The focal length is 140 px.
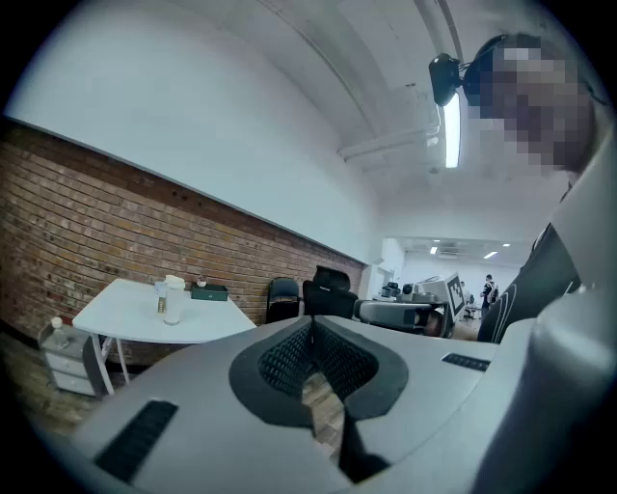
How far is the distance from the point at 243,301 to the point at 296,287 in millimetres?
575

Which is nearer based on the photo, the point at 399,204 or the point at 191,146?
the point at 191,146

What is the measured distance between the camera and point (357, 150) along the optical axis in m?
1.715

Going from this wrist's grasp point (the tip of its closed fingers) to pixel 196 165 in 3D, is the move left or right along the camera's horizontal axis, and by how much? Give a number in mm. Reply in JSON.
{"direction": "left", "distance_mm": 706}

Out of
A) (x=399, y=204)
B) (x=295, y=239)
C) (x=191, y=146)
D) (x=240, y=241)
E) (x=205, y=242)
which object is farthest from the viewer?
(x=399, y=204)

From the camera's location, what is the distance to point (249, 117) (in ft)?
2.898

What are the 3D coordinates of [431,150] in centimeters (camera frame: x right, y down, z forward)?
(174.2, -135.7, 148.3)

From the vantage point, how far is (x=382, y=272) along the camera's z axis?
11.236 ft

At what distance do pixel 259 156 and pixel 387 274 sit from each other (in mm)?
4048

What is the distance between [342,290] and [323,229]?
0.797 m

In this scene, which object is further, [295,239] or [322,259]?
[322,259]

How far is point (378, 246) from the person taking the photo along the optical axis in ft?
9.350

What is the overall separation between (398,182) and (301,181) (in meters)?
2.195

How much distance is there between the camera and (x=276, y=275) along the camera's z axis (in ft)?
4.531

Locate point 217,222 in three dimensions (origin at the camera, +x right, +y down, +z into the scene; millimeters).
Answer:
(-674, -174, 959)

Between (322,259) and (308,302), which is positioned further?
(322,259)

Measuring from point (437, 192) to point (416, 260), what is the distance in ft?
10.193

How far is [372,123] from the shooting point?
4.882ft

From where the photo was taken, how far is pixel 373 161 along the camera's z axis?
6.991 ft

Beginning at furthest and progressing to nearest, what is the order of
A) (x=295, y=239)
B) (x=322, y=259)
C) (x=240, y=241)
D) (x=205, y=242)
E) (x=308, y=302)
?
(x=322, y=259) → (x=295, y=239) → (x=308, y=302) → (x=240, y=241) → (x=205, y=242)

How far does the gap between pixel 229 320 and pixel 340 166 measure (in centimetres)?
209.3

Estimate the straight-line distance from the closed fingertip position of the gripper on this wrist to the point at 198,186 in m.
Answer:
1.018

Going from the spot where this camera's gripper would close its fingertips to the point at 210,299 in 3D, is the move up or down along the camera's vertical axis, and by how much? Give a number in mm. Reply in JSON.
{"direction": "down", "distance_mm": 298}

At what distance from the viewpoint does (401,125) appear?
4.483 ft

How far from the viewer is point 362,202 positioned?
95.30 inches

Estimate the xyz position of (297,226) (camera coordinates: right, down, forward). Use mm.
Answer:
(-110, -186, 1355)

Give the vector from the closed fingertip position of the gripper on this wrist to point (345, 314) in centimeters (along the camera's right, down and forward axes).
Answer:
(27.5, 47.6, 94.1)
